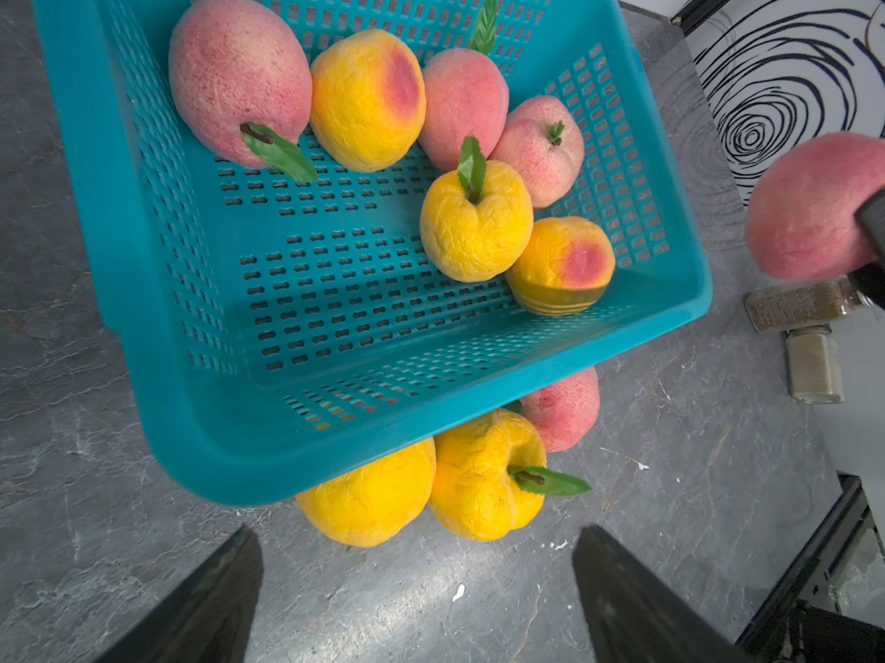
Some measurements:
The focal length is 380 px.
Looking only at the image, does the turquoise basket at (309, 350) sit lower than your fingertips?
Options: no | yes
no
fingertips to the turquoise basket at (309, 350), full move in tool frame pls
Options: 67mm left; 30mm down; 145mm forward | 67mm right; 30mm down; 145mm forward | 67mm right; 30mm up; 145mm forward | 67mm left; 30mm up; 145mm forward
67mm left; 30mm down; 145mm forward
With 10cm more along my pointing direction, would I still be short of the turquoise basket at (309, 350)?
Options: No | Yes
Yes
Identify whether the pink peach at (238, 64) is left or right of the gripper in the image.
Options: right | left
left
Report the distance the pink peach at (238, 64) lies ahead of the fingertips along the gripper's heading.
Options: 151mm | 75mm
151mm
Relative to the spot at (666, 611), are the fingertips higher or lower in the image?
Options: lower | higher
higher
